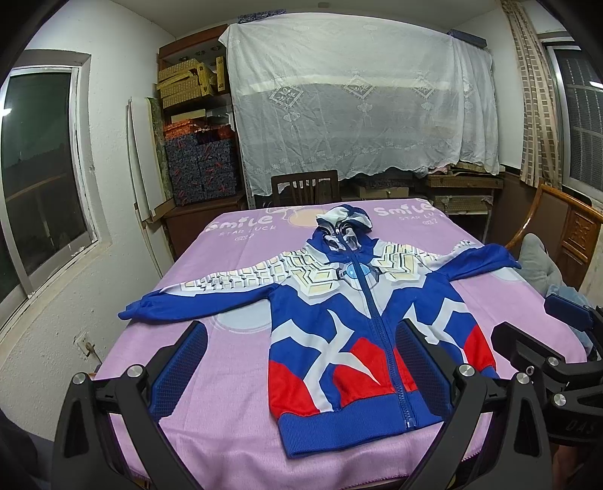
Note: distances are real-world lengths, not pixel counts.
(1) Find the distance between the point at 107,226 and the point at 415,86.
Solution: roughly 1992 mm
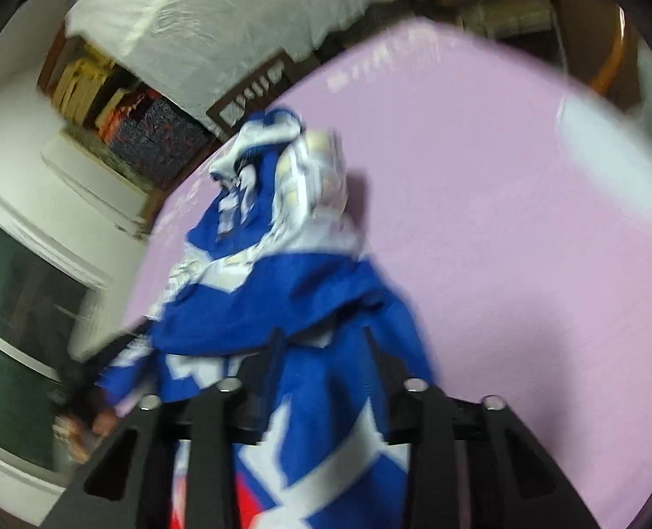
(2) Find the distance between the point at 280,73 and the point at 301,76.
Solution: roughly 150 mm
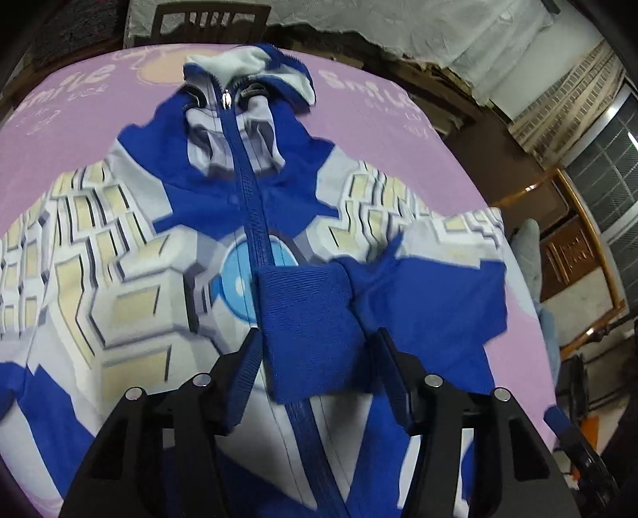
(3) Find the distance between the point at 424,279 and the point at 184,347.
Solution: roughly 145 mm
